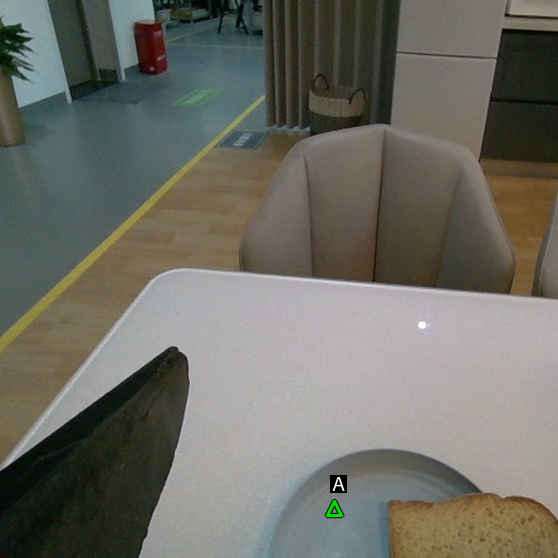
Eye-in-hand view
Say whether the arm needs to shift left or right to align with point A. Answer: Left.
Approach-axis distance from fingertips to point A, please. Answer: 7.7 inches.
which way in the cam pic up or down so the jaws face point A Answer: Down.
